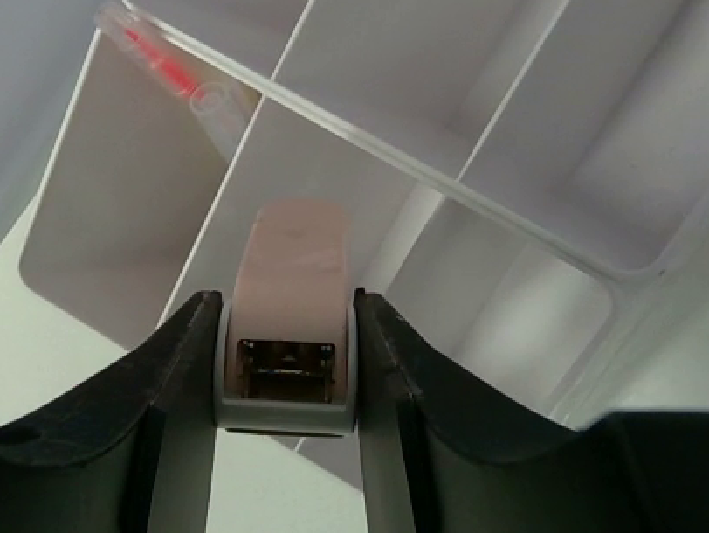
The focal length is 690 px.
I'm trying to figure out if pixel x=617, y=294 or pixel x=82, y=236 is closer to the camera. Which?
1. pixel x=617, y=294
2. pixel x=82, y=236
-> 1
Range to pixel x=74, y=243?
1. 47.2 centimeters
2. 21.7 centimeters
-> 2
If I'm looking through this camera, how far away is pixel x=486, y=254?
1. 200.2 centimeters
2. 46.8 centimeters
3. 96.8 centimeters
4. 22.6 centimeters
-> 4
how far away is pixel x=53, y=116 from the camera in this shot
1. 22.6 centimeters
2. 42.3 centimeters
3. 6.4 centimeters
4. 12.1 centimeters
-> 2
